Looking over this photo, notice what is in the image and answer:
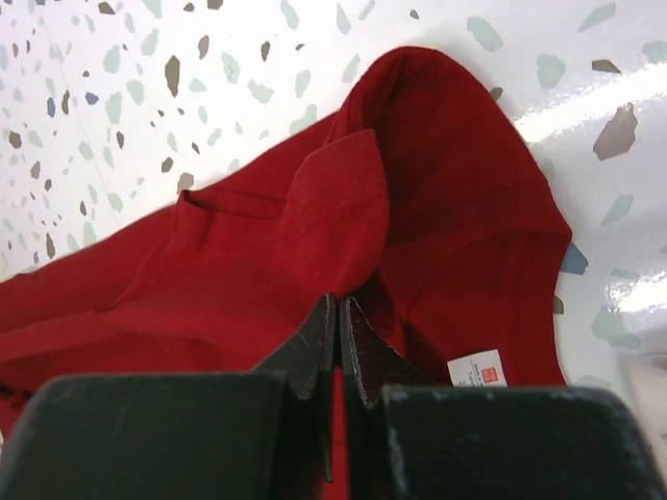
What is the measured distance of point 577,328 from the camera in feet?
0.610

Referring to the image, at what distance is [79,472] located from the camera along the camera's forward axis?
0.096 ft

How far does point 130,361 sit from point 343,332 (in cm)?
28.0

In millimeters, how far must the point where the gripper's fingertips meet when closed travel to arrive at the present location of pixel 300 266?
37

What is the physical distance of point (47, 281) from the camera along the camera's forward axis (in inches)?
14.41

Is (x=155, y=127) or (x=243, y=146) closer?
(x=243, y=146)

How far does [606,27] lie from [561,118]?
0.117ft

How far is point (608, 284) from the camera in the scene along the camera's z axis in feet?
0.580

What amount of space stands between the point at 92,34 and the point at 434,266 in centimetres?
29.8

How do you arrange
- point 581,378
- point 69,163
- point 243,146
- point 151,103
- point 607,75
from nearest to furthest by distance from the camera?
point 607,75 < point 581,378 < point 243,146 < point 151,103 < point 69,163

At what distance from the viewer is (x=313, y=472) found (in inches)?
2.52

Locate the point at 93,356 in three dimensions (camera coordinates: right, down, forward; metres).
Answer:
(-0.208, 0.084, 0.340)

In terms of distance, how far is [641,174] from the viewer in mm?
164

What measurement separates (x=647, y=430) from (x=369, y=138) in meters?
0.165

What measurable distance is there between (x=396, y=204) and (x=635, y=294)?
11.2cm

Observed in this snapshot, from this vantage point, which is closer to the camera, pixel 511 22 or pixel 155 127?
pixel 511 22

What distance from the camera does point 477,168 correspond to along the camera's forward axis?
186mm

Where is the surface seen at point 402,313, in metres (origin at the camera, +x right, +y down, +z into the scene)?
(0.032, 0.030, 0.215)

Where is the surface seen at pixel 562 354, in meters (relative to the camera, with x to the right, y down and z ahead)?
(0.104, 0.046, 0.192)

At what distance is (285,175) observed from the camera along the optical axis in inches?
9.31

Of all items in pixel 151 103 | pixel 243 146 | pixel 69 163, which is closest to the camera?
pixel 243 146

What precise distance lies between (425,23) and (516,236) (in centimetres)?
10.8

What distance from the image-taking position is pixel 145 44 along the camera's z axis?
0.274m

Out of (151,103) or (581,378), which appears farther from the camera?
(151,103)

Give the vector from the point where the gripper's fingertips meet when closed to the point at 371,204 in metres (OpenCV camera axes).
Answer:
(0.013, -0.038, 0.007)

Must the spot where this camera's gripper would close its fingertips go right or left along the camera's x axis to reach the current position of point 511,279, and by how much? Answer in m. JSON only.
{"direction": "right", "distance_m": 0.080}

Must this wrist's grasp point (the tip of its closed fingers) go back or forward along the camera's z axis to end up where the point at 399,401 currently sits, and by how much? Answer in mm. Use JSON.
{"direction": "back", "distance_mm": 117}
